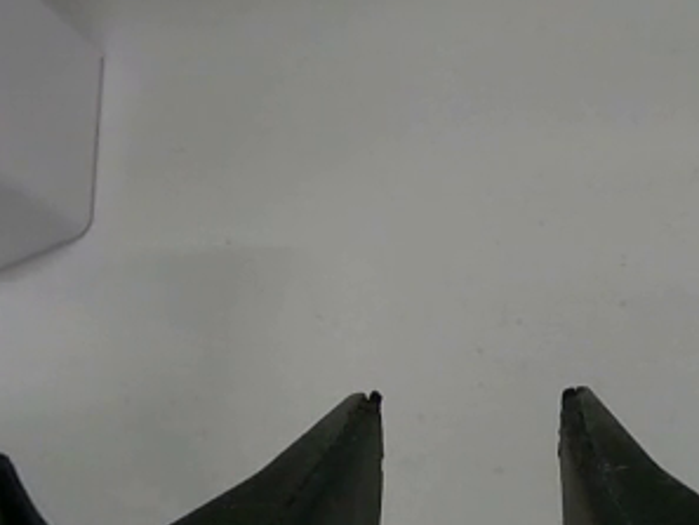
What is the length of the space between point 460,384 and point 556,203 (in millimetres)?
92

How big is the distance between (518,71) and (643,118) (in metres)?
0.07

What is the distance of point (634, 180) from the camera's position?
39.3cm

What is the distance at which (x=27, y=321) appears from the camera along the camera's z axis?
1.818 ft

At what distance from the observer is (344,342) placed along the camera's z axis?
43.5 cm

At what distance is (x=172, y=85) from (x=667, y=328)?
1.134 ft

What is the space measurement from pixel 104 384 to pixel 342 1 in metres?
0.25

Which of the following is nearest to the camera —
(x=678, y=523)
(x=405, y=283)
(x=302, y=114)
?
(x=678, y=523)

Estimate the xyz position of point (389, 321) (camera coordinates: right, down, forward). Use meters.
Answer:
(0.019, 0.027, 0.428)

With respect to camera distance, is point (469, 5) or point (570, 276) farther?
point (469, 5)

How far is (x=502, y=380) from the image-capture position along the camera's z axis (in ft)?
1.26

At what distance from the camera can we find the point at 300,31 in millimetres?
545

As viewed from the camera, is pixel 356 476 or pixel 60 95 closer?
pixel 356 476

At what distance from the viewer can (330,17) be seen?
0.54 metres

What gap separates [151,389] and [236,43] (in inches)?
8.36

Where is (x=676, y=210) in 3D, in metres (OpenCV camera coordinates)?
(0.137, -0.022, 0.376)

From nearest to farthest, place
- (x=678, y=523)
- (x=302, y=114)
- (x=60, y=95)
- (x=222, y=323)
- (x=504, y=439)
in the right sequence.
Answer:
1. (x=678, y=523)
2. (x=504, y=439)
3. (x=222, y=323)
4. (x=302, y=114)
5. (x=60, y=95)

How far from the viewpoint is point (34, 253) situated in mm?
568

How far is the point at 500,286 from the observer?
0.41 m

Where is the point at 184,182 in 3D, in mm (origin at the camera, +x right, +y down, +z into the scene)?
(-89, -44, 538)

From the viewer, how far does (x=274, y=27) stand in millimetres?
559

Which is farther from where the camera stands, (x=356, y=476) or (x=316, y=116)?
(x=316, y=116)

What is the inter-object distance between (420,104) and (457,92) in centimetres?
2.1
